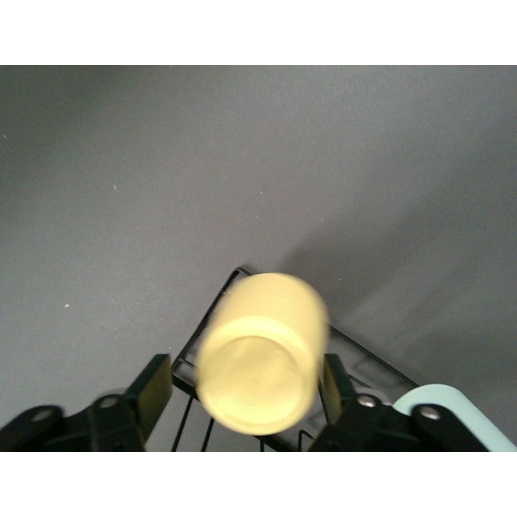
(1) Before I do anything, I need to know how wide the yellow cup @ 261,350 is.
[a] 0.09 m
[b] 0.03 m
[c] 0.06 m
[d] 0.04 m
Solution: [c] 0.06 m
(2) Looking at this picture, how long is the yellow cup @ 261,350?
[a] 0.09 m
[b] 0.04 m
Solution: [a] 0.09 m
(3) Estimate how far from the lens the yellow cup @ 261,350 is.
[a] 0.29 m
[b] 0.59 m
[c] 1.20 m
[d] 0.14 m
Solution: [d] 0.14 m
